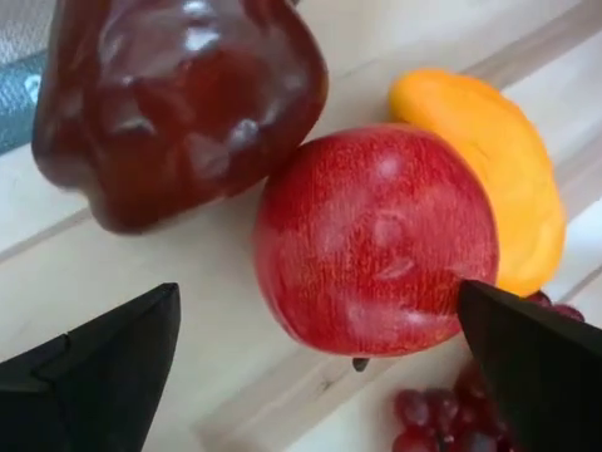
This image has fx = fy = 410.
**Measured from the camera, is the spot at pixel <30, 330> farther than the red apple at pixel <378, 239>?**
yes

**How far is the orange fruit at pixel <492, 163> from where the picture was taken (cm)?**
From the viewpoint of this photo, the orange fruit at pixel <492, 163> is 15.8cm away.

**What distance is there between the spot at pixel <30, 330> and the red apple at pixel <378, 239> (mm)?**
Measured point to point, the spot at pixel <30, 330> and the red apple at pixel <378, 239> are 122mm apart.

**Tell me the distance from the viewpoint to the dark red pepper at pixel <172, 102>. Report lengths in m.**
The distance from the camera to the dark red pepper at pixel <172, 102> is 0.093m.

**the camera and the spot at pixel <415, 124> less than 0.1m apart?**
no

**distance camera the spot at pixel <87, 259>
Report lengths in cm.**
The estimated depth of the spot at pixel <87, 259> from the camera is 14.1cm.

